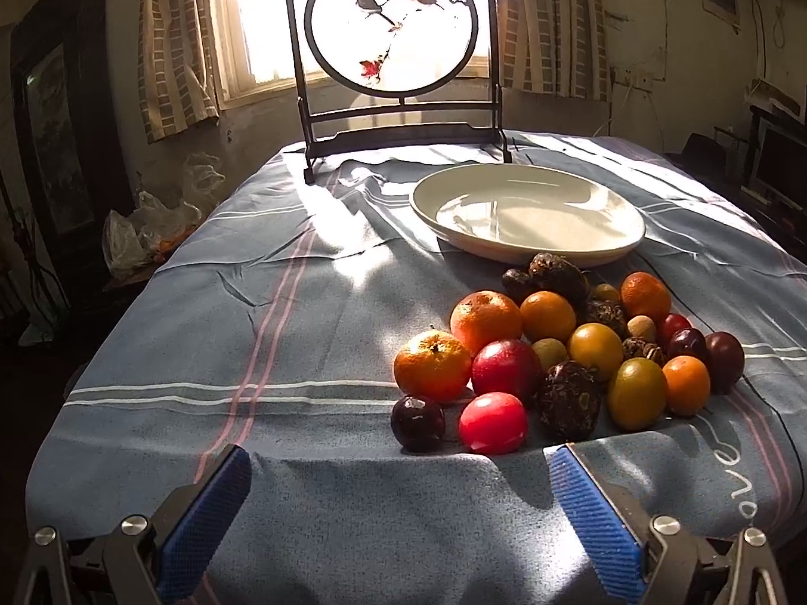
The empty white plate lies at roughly 38.2 centimeters from the camera.
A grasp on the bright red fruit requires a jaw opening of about 3.4 centimeters.
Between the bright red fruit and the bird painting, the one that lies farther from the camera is the bird painting.
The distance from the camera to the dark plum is 17.4 centimeters.
